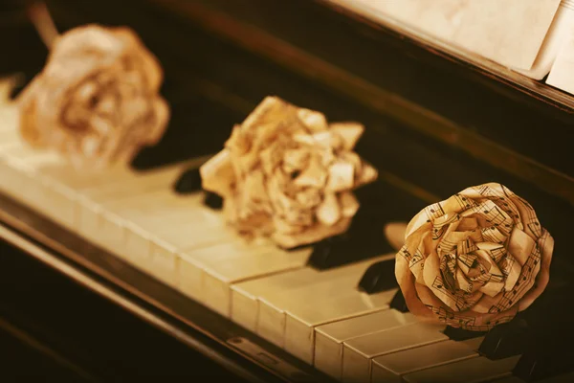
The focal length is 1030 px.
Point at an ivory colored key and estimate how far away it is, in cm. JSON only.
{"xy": [298, 299], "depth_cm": 61.2}
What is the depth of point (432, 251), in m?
0.542
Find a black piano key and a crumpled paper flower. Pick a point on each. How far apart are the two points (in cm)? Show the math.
Black piano key: pixel (359, 232), depth ~ 63.3 cm
Crumpled paper flower: pixel (288, 173), depth ~ 60.1 cm
Offset in the image plane ~ 5.6 cm
Depth offset = 63.3 - 60.1 = 3.2 cm
Distance = sqrt(offset in the image plane**2 + depth offset**2) = sqrt(5.6**2 + 3.2**2) = 6.4 cm
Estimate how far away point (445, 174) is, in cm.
62.7
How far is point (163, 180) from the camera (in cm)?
70.9
